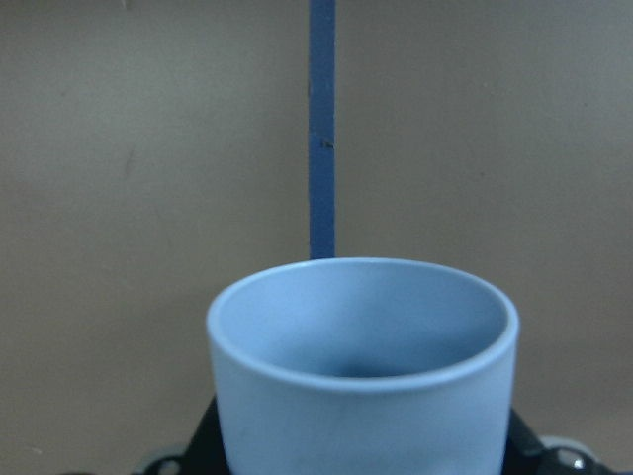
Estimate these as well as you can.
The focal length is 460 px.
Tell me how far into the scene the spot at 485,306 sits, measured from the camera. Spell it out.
Sixteen centimetres

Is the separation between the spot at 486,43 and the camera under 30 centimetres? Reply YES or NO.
YES

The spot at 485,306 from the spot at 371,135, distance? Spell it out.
Eight centimetres

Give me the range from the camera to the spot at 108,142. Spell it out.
Seventeen centimetres

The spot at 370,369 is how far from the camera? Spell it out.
Fifteen centimetres

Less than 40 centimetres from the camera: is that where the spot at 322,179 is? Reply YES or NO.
YES

